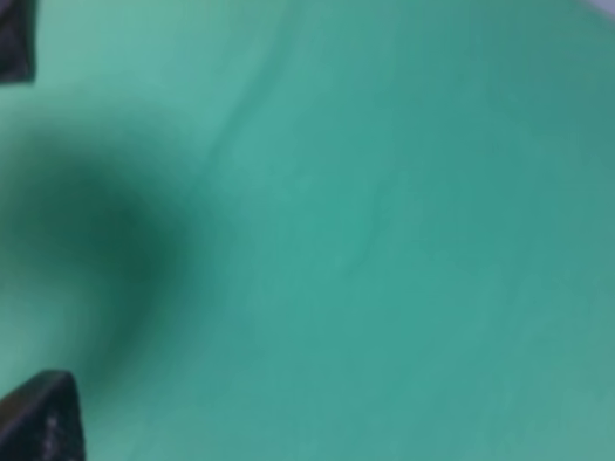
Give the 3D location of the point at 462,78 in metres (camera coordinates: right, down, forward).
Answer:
(0.121, -0.119, 0.556)

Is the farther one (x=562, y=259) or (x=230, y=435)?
(x=562, y=259)

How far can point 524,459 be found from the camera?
44.7 cm

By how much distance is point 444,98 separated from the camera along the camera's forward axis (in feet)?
1.79

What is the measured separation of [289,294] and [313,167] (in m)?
0.10

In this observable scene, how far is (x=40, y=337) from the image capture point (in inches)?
16.57

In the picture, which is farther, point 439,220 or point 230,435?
point 439,220

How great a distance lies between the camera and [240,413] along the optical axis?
42.6cm

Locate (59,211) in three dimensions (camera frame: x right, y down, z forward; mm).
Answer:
(-155, -12, 453)

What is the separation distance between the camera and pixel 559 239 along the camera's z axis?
51.7cm

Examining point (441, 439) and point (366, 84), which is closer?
point (441, 439)

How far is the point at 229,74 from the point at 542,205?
250 mm

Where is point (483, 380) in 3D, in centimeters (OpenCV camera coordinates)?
(11.4, 9.7, 46.3)

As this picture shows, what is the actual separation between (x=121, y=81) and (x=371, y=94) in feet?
0.59

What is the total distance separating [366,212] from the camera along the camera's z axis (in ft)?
1.62

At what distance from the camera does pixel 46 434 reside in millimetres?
115

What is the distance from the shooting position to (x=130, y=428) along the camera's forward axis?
1.348ft

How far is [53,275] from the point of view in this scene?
1.431 feet

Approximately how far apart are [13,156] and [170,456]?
0.21 m

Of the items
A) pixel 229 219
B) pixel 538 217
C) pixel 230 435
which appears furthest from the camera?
pixel 538 217

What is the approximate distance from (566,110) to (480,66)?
0.08 m

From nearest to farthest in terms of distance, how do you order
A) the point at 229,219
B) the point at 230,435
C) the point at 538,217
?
the point at 230,435, the point at 229,219, the point at 538,217

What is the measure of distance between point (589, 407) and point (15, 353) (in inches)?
14.06
